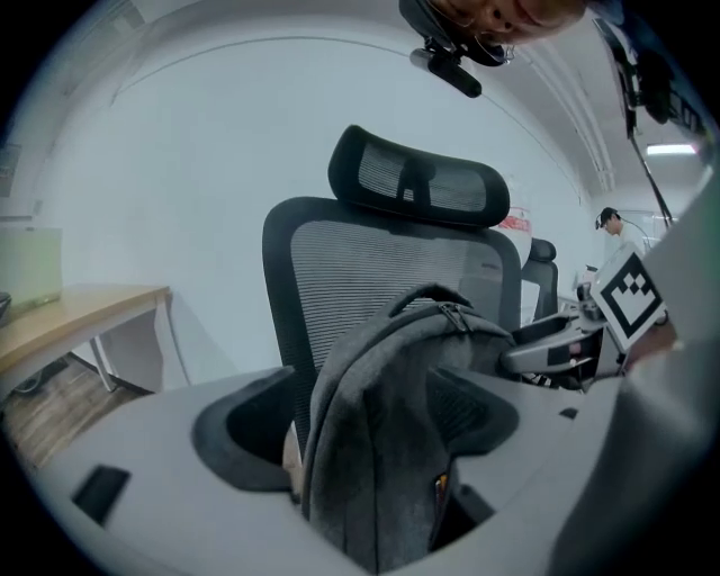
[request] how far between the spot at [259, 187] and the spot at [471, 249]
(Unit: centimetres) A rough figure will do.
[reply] About 65 cm apart.
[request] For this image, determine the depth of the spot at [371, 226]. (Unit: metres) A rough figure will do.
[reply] The spot at [371, 226] sits about 0.27 m away.
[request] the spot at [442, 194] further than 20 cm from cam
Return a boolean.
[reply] True
